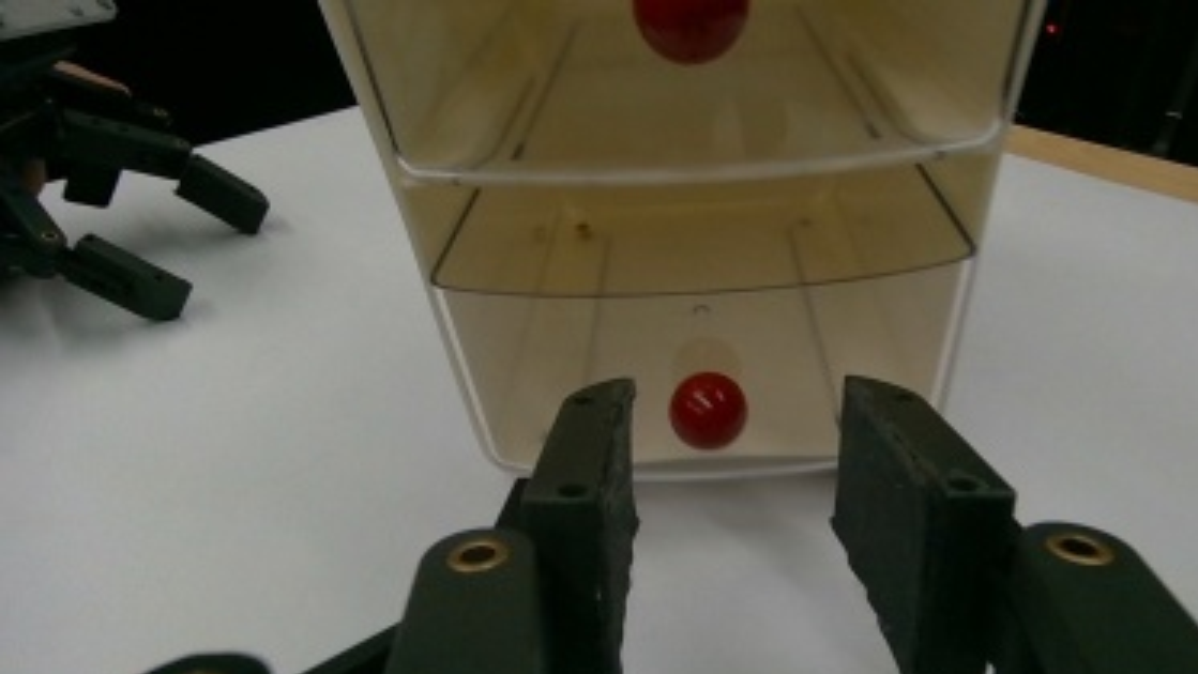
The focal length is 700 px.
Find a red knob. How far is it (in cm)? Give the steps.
Location: (711, 412)
Opposite edges: (669, 410), (746, 410)
Apparent size = 746 - 669 = 77 px
Physical size ≈ 1.7 cm
Distance from the camera = focal length * physical size / apparent size = 700 * 1.7 / 77 = 15.5 cm
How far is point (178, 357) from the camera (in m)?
0.279
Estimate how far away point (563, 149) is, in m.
0.138
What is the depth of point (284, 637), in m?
0.181
